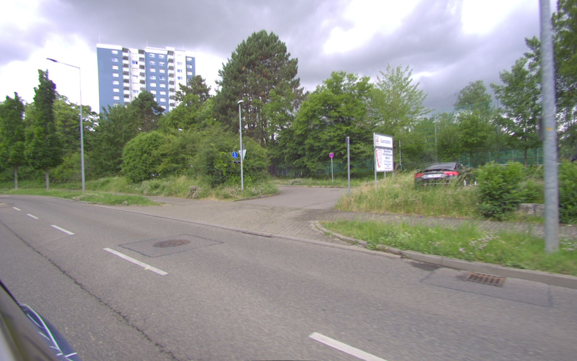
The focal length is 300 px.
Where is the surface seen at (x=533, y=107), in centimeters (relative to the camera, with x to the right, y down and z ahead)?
(1786, -501, 2146)

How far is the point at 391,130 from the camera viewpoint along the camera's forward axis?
87.4 feet

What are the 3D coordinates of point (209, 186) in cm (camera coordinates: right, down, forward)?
(-518, 44, 2074)

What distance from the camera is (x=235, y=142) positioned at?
73.3 ft

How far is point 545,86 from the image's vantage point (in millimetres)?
5045

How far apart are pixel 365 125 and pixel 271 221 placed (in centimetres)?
1950

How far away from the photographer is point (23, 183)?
148 ft

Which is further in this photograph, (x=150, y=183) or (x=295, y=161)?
(x=295, y=161)

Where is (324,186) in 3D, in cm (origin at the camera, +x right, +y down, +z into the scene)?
(373, 68, 2791)

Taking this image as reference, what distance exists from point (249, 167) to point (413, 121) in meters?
15.6

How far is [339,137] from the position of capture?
29.3 meters

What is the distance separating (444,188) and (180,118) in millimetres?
46464

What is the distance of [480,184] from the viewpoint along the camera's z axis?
32.6 feet

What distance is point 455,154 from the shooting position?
83.8ft

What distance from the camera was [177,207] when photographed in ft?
52.0

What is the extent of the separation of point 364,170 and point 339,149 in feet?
10.1

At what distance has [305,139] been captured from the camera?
34.0 m

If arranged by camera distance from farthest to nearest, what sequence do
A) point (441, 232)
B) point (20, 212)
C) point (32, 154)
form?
point (32, 154), point (20, 212), point (441, 232)

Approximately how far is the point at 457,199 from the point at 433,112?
2267cm

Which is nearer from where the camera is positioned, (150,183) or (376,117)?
(150,183)

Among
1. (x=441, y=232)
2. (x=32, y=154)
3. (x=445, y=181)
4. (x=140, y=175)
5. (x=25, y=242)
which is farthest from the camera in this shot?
(x=32, y=154)

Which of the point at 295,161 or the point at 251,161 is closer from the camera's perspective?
the point at 251,161

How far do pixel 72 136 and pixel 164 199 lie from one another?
34160mm
